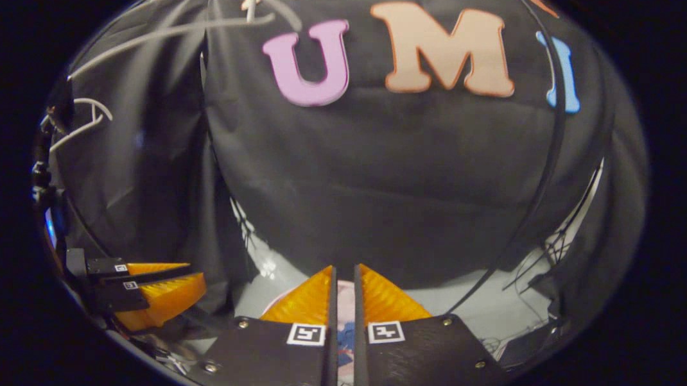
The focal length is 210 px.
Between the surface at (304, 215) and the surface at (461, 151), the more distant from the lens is the surface at (304, 215).
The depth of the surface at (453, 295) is 87.4 centimetres.
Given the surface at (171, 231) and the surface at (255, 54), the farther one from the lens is the surface at (171, 231).
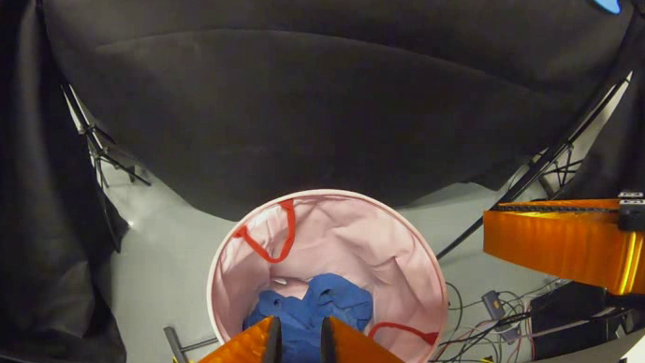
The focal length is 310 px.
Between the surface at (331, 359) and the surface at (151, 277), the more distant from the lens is the surface at (151, 277).
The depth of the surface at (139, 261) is 65.9 centimetres.
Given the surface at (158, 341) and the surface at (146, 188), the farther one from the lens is the surface at (146, 188).
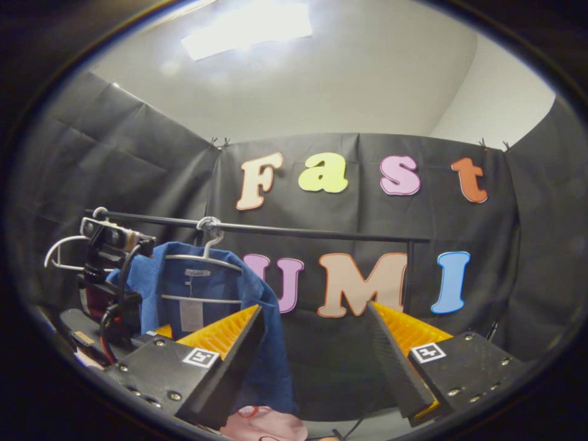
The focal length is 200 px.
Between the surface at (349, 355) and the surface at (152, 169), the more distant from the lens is the surface at (152, 169).
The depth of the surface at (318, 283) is 74.2 centimetres.
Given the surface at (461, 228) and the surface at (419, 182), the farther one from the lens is the surface at (419, 182).
